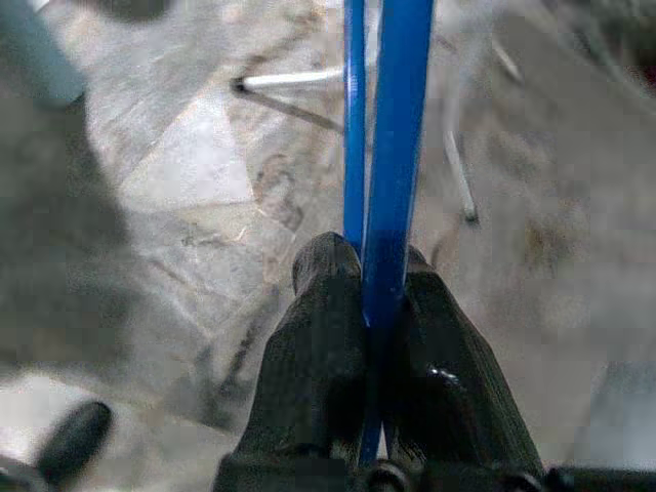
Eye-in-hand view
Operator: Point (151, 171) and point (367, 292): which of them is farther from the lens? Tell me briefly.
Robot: Looks like point (151, 171).
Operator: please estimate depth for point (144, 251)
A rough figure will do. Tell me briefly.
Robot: Depth: 69 centimeters.
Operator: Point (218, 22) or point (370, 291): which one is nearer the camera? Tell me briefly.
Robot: Point (370, 291), it seems.
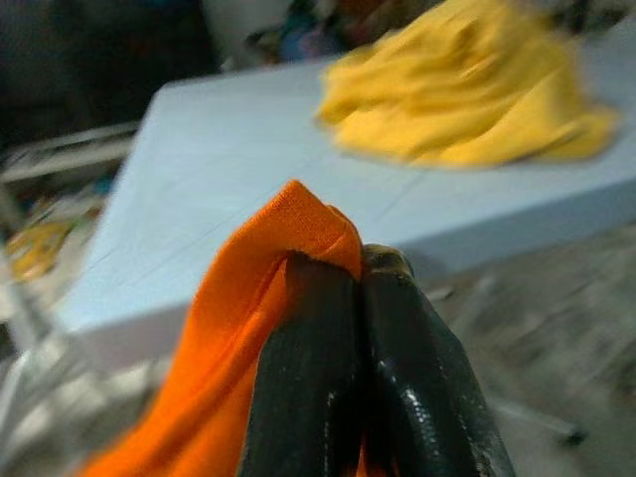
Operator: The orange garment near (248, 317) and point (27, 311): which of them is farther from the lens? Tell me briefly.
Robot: Looks like point (27, 311).
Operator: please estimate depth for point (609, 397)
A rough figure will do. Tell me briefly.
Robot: Depth: 91 centimeters.
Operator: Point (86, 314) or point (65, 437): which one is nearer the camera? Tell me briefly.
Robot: Point (86, 314), it seems.
